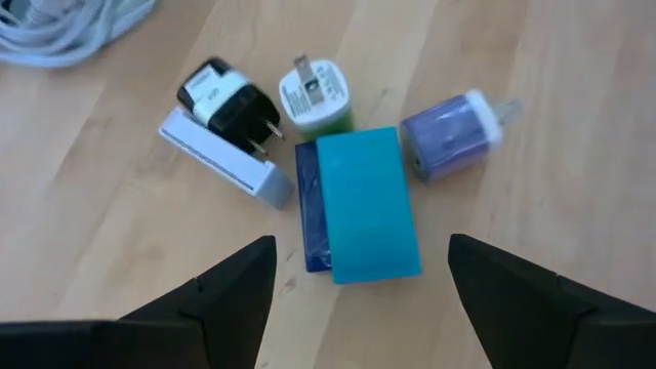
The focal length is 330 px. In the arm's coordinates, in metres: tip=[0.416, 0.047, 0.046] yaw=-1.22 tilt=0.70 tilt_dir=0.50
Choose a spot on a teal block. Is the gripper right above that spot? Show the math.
Teal block: at (367, 204)
Where the gripper would land: (363, 256)
Offset right in the picture ≈ 0.002 m
Offset up in the picture ≈ 0.021 m
Picture right, in the arm's axes = (cos(yaw), sin(yaw)) = (cos(-1.22), sin(-1.22)) = (0.344, -0.939)
Picture up, in the arm's axes = (-sin(yaw), cos(yaw)) = (0.939, 0.344)
Move = offset right * picture right + offset up * picture up = 0.002 * (0.344, -0.939) + 0.021 * (0.939, 0.344) = (0.020, 0.005) m
New position = tip + move = (0.416, 0.047) + (0.020, 0.005) = (0.436, 0.052) m
Length of the move = sqrt(0.020^2 + 0.005^2) = 0.021 m
Lined up (within 0.02 m)? 0.021 >= 0.02, so no
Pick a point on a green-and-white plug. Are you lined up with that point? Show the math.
Green-and-white plug: at (317, 93)
Where the gripper would land: (363, 256)
Offset right in the picture ≈ -0.018 m
Offset up in the picture ≈ 0.069 m
Picture right, in the arm's axes = (cos(yaw), sin(yaw)) = (cos(-1.22), sin(-1.22)) = (0.344, -0.939)
Picture up, in the arm's axes = (-sin(yaw), cos(yaw)) = (0.939, 0.344)
Move = offset right * picture right + offset up * picture up = -0.018 * (0.344, -0.939) + 0.069 * (0.939, 0.344) = (0.059, 0.041) m
New position = tip + move = (0.416, 0.047) + (0.059, 0.041) = (0.475, 0.088) m
Length of the move = sqrt(0.059^2 + 0.041^2) = 0.072 m
Lined up (within 0.02 m)? 0.072 >= 0.02, so no
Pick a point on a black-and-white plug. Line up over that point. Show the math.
Black-and-white plug: at (228, 100)
Where the gripper would land: (363, 256)
Offset right in the picture ≈ -0.062 m
Offset up in the picture ≈ 0.073 m
Picture right, in the arm's axes = (cos(yaw), sin(yaw)) = (cos(-1.22), sin(-1.22)) = (0.344, -0.939)
Picture up, in the arm's axes = (-sin(yaw), cos(yaw)) = (0.939, 0.344)
Move = offset right * picture right + offset up * picture up = -0.062 * (0.344, -0.939) + 0.073 * (0.939, 0.344) = (0.047, 0.083) m
New position = tip + move = (0.416, 0.047) + (0.047, 0.083) = (0.463, 0.130) m
Length of the move = sqrt(0.047^2 + 0.083^2) = 0.095 m
Lined up to begin with (within 0.02 m)? 0.095 >= 0.02, so no
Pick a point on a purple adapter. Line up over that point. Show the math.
Purple adapter: at (449, 141)
Where the gripper would land: (363, 256)
Offset right in the picture ≈ 0.037 m
Offset up in the picture ≈ 0.046 m
Picture right, in the arm's axes = (cos(yaw), sin(yaw)) = (cos(-1.22), sin(-1.22)) = (0.344, -0.939)
Picture up, in the arm's axes = (-sin(yaw), cos(yaw)) = (0.939, 0.344)
Move = offset right * picture right + offset up * picture up = 0.037 * (0.344, -0.939) + 0.046 * (0.939, 0.344) = (0.056, -0.019) m
New position = tip + move = (0.416, 0.047) + (0.056, -0.019) = (0.472, 0.028) m
Length of the move = sqrt(0.056^2 + (-0.019)^2) = 0.059 m
Lined up to begin with (within 0.02 m)? 0.059 >= 0.02, so no
